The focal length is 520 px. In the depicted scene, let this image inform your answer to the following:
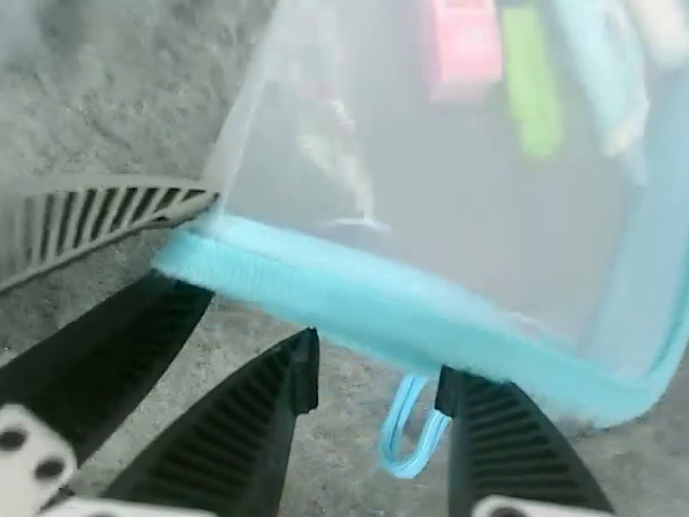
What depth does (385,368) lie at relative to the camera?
9.83 inches

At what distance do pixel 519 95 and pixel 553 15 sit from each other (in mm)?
30

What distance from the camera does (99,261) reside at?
0.235 m

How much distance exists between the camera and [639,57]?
0.640ft

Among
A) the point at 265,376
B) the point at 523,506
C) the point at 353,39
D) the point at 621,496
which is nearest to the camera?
the point at 523,506

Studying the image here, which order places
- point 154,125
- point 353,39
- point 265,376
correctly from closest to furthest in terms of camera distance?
point 265,376, point 353,39, point 154,125

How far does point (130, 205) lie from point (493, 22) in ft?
0.462

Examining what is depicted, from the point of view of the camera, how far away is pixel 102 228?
0.123 m

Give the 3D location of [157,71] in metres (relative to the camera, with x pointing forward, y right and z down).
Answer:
(0.208, -0.072, -0.073)

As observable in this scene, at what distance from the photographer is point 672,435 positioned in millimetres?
258

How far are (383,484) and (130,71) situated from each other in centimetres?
22.5

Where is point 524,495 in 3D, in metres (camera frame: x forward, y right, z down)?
(0.081, 0.028, 0.038)

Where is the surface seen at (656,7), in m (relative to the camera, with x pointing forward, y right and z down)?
(0.193, 0.117, -0.094)

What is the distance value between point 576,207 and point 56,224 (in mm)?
176

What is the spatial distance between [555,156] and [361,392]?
13.9 cm

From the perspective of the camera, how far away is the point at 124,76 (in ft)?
0.686

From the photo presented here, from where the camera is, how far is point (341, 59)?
0.640 feet

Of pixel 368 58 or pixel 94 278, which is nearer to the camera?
pixel 368 58

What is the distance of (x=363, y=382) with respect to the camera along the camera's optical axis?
252 mm

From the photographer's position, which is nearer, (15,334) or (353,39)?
(353,39)

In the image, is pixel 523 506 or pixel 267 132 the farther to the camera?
pixel 267 132

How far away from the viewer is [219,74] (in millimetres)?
208

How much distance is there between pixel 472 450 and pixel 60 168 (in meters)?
0.204
